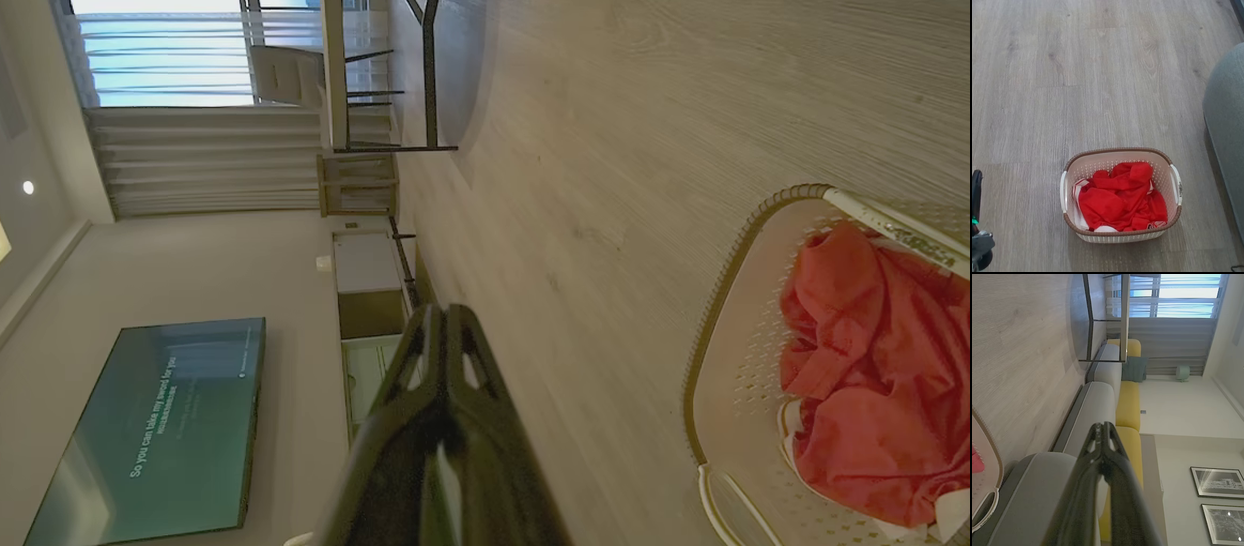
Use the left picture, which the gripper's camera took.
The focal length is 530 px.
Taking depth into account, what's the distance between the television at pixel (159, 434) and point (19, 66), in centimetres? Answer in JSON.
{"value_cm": 285.1}
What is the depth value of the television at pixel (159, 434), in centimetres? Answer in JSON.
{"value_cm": 230.1}
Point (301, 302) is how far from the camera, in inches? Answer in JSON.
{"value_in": 130.4}
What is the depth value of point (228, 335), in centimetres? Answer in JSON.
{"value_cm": 287.4}
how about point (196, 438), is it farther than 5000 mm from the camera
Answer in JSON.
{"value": false}
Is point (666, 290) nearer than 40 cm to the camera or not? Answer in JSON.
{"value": false}
